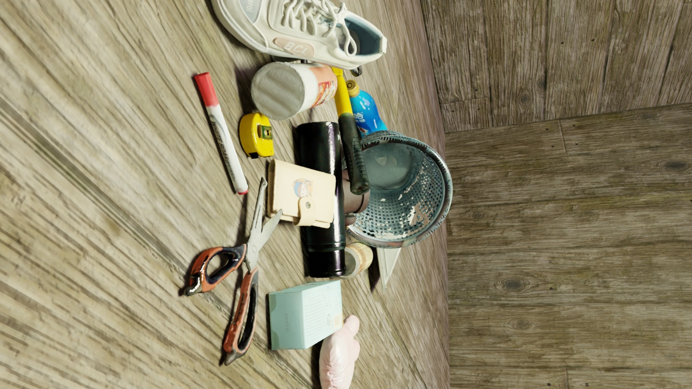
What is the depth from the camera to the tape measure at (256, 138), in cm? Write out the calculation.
Opposite edges: (256, 112), (256, 158)
Actual size parallel to the image plane ≈ 5.8 cm
Apparent size = 158 − 112 = 46 px
Focal length ≈ 500 px
Distance from the camera = focal length × actual size / apparent size = 500 × 5.8 / 46 = 63.0 cm
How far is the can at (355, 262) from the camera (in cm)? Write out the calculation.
Opposite edges: (353, 242), (352, 276)
Actual size parallel to the image plane ≈ 6.4 cm
Apparent size = √((353 − 352)² + (276 − 242)²) = 34 px
Distance from the camera = focal length × actual size / apparent size = 500 × 6.4 / 34 = 94.1 cm
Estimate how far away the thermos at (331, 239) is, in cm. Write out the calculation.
Opposite edges: (317, 121), (324, 277)
Actual size parallel to the image plane ≈ 25.3 cm
Apparent size = √((324 − 317)² + (277 − 121)²) = 156 px
Distance from the camera = focal length × actual size / apparent size = 500 × 25.3 / 156 = 81.1 cm
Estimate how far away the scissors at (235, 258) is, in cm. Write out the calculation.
Opposite edges: (267, 181), (223, 363)
Actual size parallel to the image plane ≈ 21.6 cm
Apparent size = √((267 − 223)² + (363 − 181)²) = 187 px
Distance from the camera = focal length × actual size / apparent size = 500 × 21.6 / 187 = 57.8 cm
